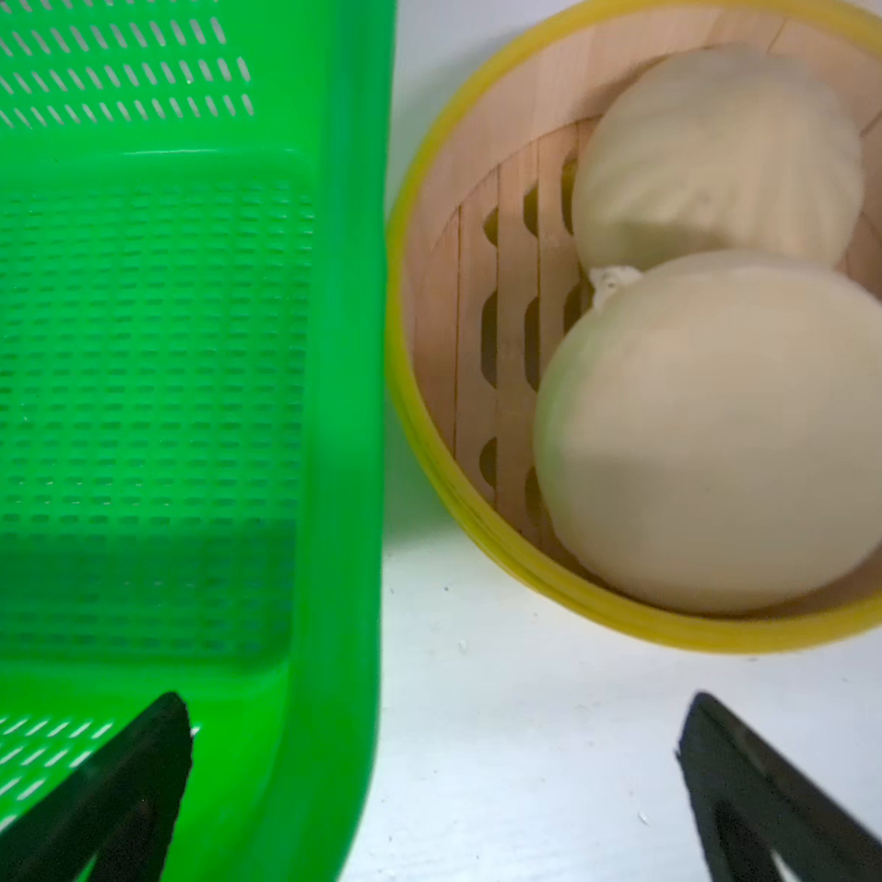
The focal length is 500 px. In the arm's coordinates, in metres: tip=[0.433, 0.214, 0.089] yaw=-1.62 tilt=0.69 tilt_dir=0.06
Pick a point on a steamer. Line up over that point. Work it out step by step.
Steamer: at (718, 635)
Spot straight below the gripper: (454, 647)
Offset right in the picture ≈ 0.060 m
Offset up in the picture ≈ 0.014 m
Picture right, in the arm's axes = (cos(yaw), sin(yaw)) = (cos(-1.62), sin(-1.62)) = (-0.049, -0.999)
Picture up, in the arm's axes = (-sin(yaw), cos(yaw)) = (0.999, -0.049)
Move = offset right × picture right + offset up × picture up = 0.060 × (-0.049, -0.999) + 0.014 × (0.999, -0.049) = (0.011, -0.061) m
Goal = tip + move = (0.433, 0.214) + (0.011, -0.061) = (0.444, 0.153) m
Length of the move = √(0.011² + (-0.061)²) = 0.062 m
Lined up before moving (within 0.02 m)? 0.062 ≥ 0.02, so no
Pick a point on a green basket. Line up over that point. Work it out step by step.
Green basket: at (342, 381)
Spot straight below the gripper: (454, 647)
Offset right in the picture ≈ -0.016 m
Offset up in the picture ≈ 0.057 m
Picture right, in the arm's axes = (cos(yaw), sin(yaw)) = (cos(-1.62), sin(-1.62)) = (-0.049, -0.999)
Picture up, in the arm's axes = (-sin(yaw), cos(yaw)) = (0.999, -0.049)
Move = offset right × picture right + offset up × picture up = -0.016 × (-0.049, -0.999) + 0.057 × (0.999, -0.049) = (0.058, 0.013) m
Goal = tip + move = (0.433, 0.214) + (0.058, 0.013) = (0.491, 0.227) m
Length of the move = √(0.058² + 0.013²) = 0.059 m
Lined up before moving (within 0.02 m)? 0.059 ≥ 0.02, so no
